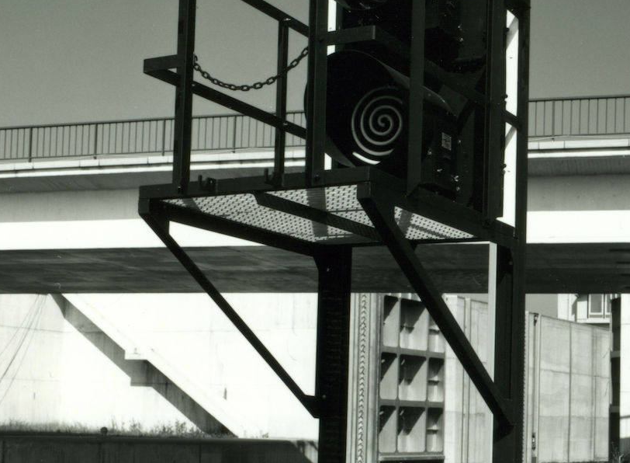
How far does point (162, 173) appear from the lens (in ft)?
86.7

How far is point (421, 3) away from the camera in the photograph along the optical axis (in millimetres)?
5515

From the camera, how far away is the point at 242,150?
86.4ft

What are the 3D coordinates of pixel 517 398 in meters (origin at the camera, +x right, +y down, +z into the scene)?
(1.08, 0.90, 6.89)

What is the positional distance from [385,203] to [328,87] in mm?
877

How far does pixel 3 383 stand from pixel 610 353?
87.1 feet

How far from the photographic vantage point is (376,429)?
4647 cm

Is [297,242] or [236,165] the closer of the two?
[297,242]

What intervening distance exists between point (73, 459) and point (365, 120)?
36.6 meters

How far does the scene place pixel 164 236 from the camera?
236 inches

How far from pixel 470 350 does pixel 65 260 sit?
26105mm

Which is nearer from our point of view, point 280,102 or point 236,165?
point 280,102

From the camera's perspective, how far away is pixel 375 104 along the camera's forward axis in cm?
577

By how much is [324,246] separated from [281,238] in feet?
1.69

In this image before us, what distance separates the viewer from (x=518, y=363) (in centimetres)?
701

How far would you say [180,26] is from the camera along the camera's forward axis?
5824mm

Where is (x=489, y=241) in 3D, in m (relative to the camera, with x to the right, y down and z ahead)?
(0.89, 0.06, 6.58)

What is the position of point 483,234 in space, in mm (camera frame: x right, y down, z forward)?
(827, 15, 6332)

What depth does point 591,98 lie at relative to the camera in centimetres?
2430

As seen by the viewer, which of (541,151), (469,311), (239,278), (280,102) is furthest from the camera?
(469,311)

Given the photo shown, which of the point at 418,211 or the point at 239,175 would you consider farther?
the point at 239,175

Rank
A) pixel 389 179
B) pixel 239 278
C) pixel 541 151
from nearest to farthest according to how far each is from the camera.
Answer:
1. pixel 389 179
2. pixel 541 151
3. pixel 239 278

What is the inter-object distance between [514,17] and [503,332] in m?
1.73
